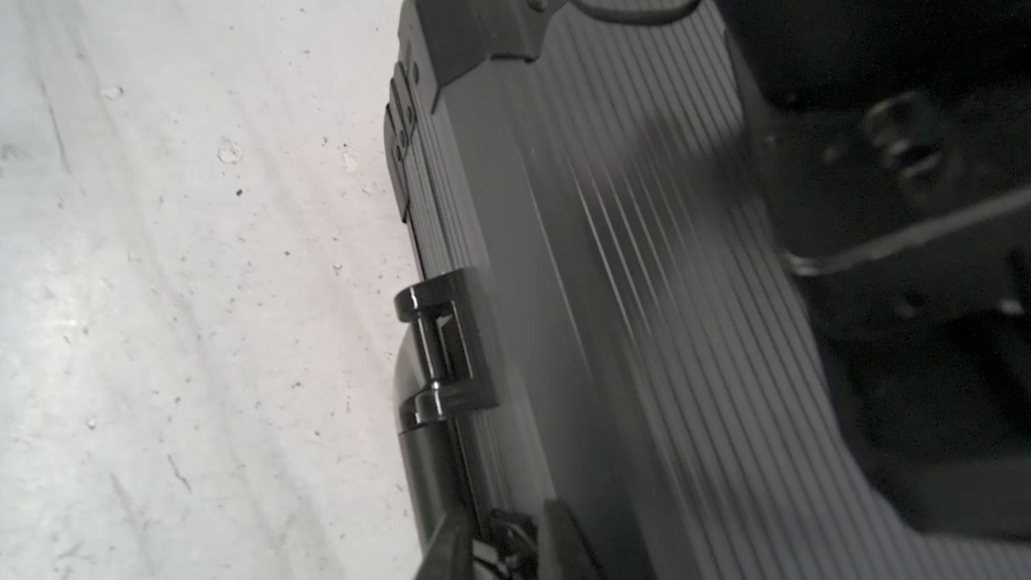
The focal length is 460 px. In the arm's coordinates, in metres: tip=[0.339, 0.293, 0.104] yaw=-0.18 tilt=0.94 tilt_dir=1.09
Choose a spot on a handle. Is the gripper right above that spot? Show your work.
Handle: pixel (426, 471)
Going straight down, the gripper lands at: (531, 536)
Error right in the image: about -0.010 m
Error up in the image: about 0.012 m
Image right, in the arm's axes = (cos(yaw), sin(yaw)) = (cos(-0.18), sin(-0.18)) = (0.984, -0.179)
Image up, in the arm's axes = (-sin(yaw), cos(yaw)) = (0.179, 0.984)
Move = error right * image right + error up * image up = -0.010 * (0.984, -0.179) + 0.012 * (0.179, 0.984) = (-0.008, 0.014) m
Target = tip + move = (0.339, 0.293) + (-0.008, 0.014) = (0.331, 0.307) m
Length of the move = sqrt((-0.008)^2 + 0.014^2) = 0.016 m
Lined up (within 0.02 m)? 0.016 < 0.02, so yes
